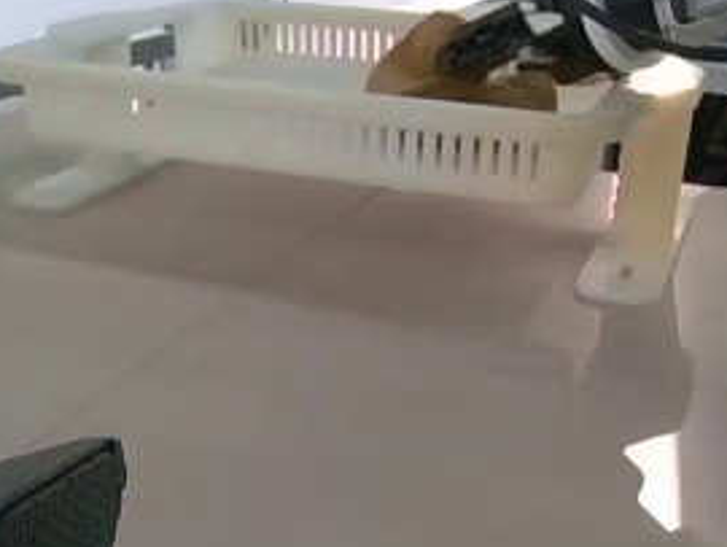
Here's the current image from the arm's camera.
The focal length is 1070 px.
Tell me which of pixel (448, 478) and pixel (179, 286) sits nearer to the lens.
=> pixel (448, 478)
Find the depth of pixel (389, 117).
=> roughly 51.1 centimeters
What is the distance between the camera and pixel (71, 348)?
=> roughly 47.6 centimeters
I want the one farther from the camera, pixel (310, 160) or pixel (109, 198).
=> pixel (109, 198)
